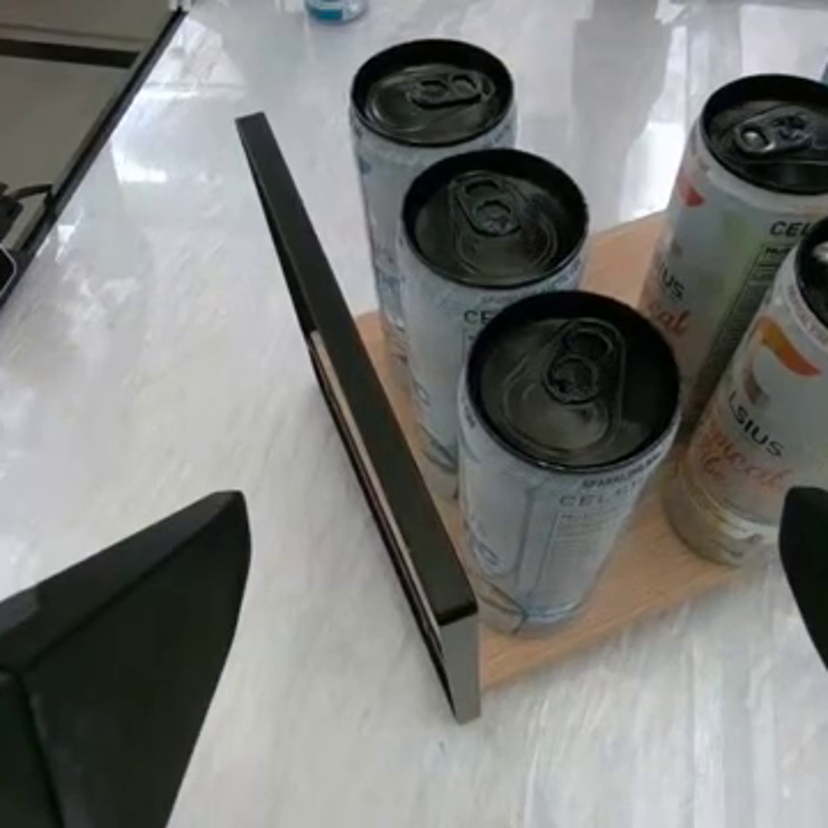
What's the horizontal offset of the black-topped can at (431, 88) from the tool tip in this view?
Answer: left 0.6 inches
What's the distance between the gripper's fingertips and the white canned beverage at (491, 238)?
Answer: around 5.0 inches
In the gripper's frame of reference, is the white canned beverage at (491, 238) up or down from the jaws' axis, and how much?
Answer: up 1.1 inches
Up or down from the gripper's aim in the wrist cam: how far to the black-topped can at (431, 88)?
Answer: up 2.8 inches
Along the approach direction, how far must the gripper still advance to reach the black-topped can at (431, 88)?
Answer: around 6.8 inches
